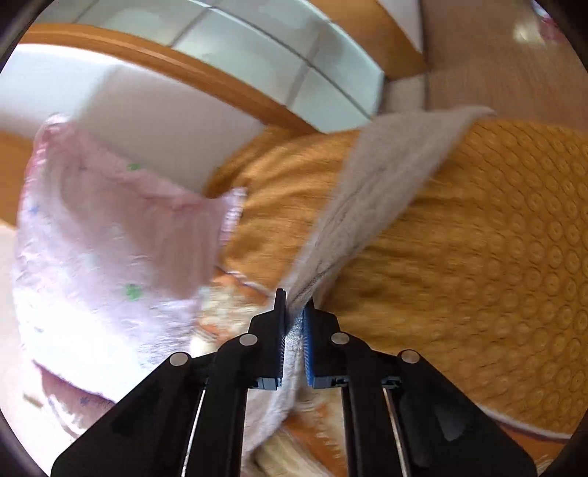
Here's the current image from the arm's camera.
Q1. Quick sanity check: point <329, 320> more than 0.1 meters out from the camera? Yes or no?
A1. no

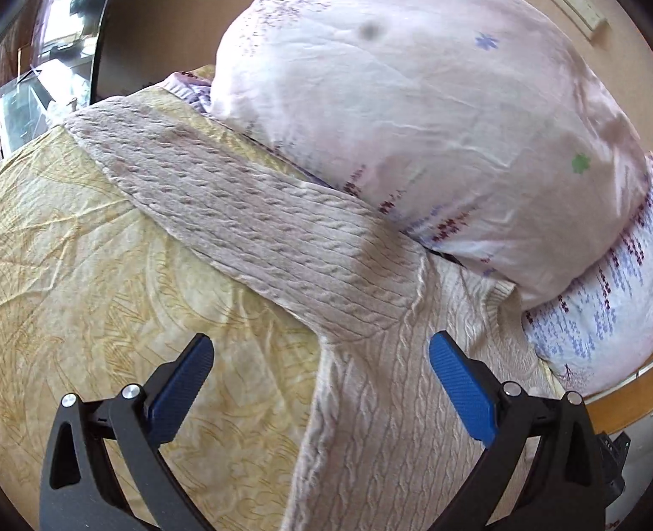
Q2. Quick sanity check: point <219, 65> more than 0.4 meters out from the camera? Yes or no?
A2. no

